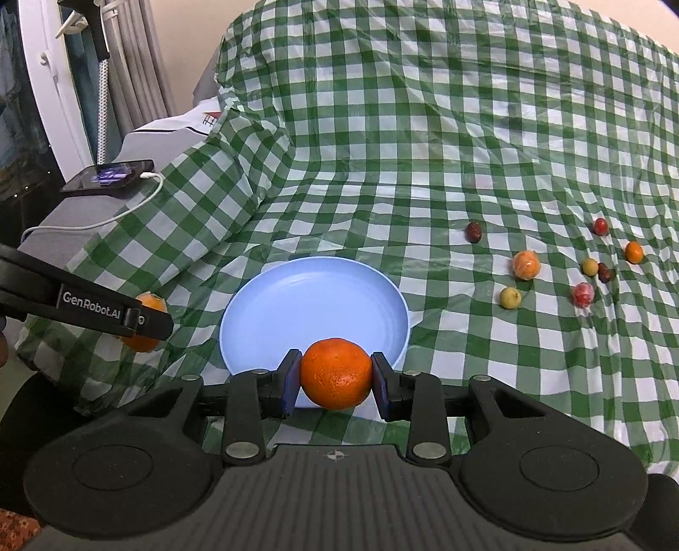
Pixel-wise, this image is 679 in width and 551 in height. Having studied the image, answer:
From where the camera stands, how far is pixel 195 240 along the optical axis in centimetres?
39.3

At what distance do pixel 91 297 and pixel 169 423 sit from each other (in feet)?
0.291

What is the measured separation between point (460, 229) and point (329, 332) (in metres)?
0.265

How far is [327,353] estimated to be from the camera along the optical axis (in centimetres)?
13.4

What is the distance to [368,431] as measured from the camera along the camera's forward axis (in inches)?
10.28

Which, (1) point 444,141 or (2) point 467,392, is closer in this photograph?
(2) point 467,392

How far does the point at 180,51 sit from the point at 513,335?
1.171m

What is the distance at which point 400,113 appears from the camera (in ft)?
1.814

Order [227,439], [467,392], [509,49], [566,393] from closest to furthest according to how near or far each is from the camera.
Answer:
1. [227,439]
2. [467,392]
3. [566,393]
4. [509,49]

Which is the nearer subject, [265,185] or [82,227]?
[82,227]

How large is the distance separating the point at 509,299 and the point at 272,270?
0.289 meters

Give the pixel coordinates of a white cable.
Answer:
(149, 175)

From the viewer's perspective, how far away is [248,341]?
33.1 centimetres

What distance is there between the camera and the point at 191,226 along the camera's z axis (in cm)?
39.5

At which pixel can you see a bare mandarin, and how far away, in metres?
(336, 374), 0.126 metres

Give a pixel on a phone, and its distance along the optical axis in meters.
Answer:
(108, 178), 0.336 meters

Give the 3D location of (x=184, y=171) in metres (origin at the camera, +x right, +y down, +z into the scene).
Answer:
(-0.231, -0.170, 0.418)

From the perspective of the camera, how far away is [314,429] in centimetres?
26.5

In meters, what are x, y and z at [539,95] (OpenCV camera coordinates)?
(0.411, -0.384, 0.463)

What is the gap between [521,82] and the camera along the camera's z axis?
0.465 m
